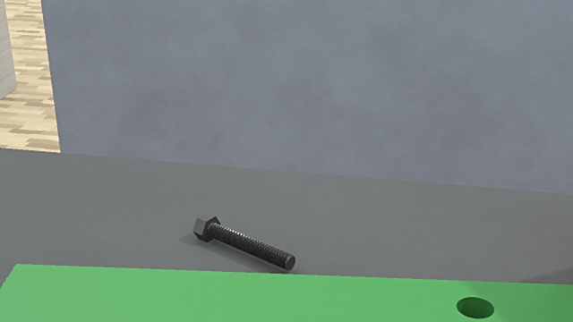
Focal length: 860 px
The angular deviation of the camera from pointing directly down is 64°.
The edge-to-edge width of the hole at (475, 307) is 1 cm.
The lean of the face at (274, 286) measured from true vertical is 90°.
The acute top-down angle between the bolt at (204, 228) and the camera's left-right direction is 38°.
